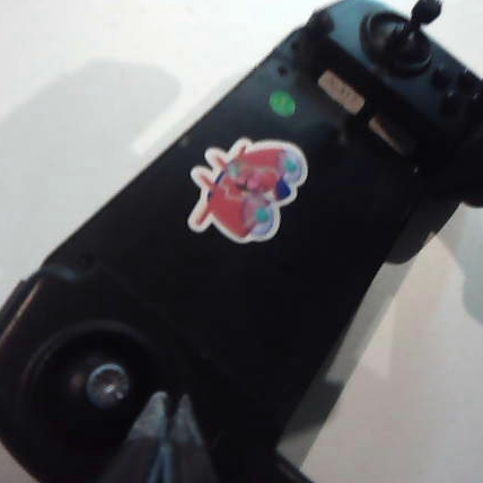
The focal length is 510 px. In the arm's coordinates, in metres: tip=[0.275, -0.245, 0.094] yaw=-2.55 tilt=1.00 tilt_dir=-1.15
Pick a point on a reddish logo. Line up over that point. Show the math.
Reddish logo: at (252, 178)
Where the gripper would land: (125, 439)
Gap right in the image ≈ 0.031 m
Gap up in the image ≈ 0.079 m
Image right, in the arm's axes = (cos(yaw), sin(yaw)) = (cos(-2.55), sin(-2.55)) = (-0.830, -0.558)
Image up, in the arm's axes = (-sin(yaw), cos(yaw)) = (0.558, -0.830)
Move = gap right × image right + gap up × image up = 0.031 × (-0.830, -0.558) + 0.079 × (0.558, -0.830) = (0.018, -0.083) m
Goal = tip + move = (0.275, -0.245) + (0.018, -0.083) = (0.293, -0.328) m
Length of the move = √(0.018² + (-0.083)²) = 0.085 m
Lined up already (within 0.02 m)? 0.085 ≥ 0.02, so no
